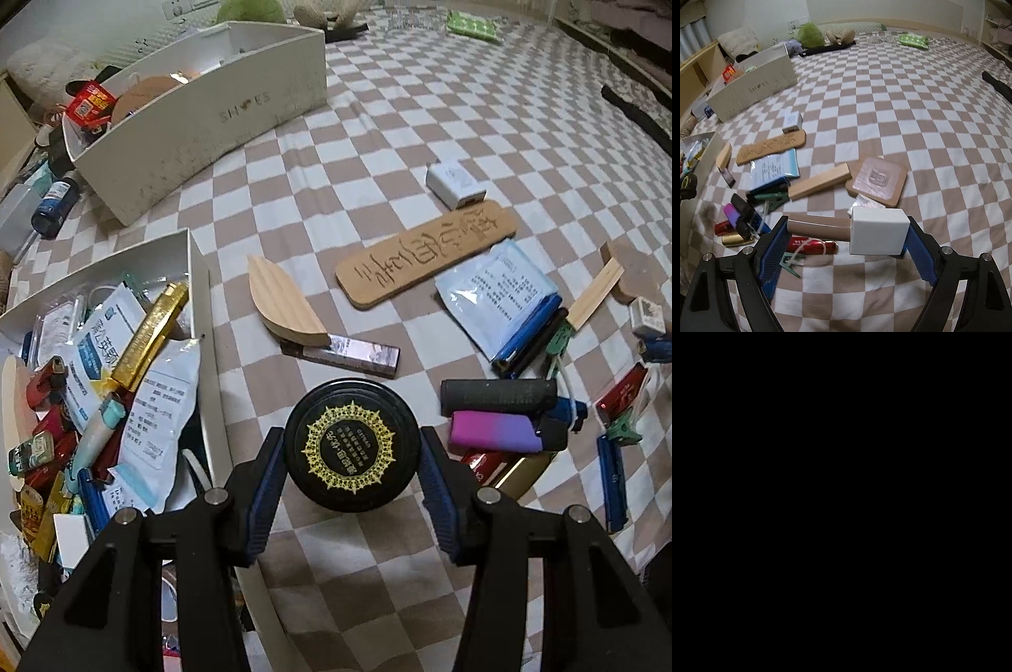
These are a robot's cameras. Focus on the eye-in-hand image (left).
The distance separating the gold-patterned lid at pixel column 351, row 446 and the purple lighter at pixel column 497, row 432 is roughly 116 millimeters.
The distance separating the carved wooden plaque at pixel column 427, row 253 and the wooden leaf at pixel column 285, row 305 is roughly 114 millimeters.
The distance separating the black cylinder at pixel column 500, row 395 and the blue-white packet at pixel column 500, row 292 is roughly 80 millimeters.
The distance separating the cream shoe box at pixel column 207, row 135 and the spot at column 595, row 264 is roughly 420 millimeters.
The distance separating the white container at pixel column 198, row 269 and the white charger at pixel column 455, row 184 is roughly 221 millimeters.
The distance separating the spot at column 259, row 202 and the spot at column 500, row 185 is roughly 238 millimeters.
